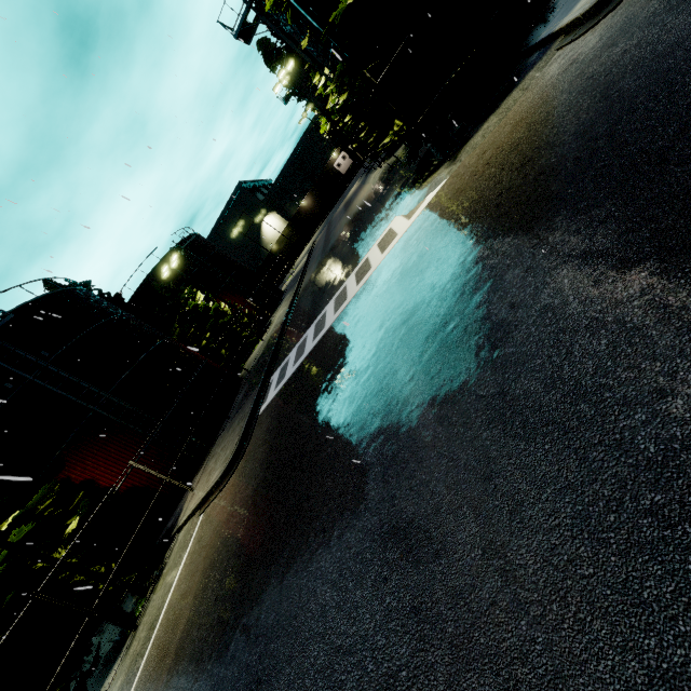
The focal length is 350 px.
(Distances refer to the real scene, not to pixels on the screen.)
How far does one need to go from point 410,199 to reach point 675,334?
37.2 ft

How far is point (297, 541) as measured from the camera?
18.6ft

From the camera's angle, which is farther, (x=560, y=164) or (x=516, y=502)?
(x=560, y=164)

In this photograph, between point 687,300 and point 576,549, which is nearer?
point 576,549

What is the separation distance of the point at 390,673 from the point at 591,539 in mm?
2118

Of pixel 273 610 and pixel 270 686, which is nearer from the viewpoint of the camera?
pixel 270 686

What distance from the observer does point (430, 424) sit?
449 centimetres

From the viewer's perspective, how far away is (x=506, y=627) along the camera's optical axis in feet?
8.11

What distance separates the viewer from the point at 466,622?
8.93 feet

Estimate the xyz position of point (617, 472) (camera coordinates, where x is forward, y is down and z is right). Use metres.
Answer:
(2.44, 0.90, 1.92)

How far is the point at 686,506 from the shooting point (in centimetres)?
205

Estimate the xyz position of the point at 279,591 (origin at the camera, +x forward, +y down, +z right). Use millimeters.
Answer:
(5297, 3766, -1018)

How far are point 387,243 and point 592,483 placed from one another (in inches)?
424

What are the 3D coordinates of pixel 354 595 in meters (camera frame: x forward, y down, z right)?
(3.91, 2.83, 0.10)

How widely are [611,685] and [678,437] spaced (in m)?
1.50

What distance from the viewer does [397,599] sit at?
11.1 ft

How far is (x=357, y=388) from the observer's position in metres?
7.16

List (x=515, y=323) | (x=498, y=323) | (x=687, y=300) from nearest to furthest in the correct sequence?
(x=687, y=300)
(x=515, y=323)
(x=498, y=323)

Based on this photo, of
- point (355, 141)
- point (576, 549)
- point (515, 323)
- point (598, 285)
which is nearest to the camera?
point (576, 549)

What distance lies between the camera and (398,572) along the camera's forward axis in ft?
11.7

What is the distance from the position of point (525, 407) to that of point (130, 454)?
19693 millimetres

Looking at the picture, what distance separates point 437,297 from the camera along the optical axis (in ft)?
21.0

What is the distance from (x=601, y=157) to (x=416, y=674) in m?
6.22
